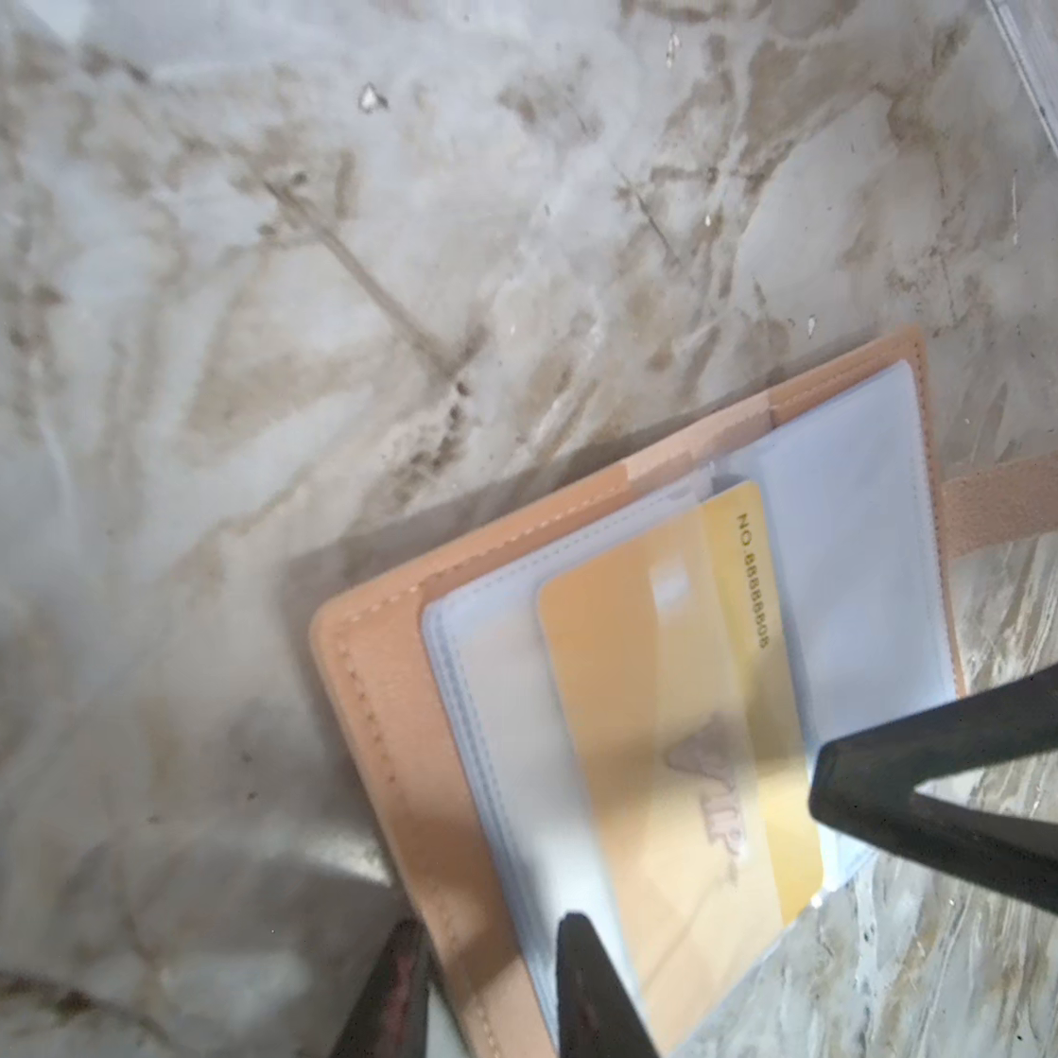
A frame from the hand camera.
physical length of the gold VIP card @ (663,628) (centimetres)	8.6
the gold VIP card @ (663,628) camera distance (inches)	4.4
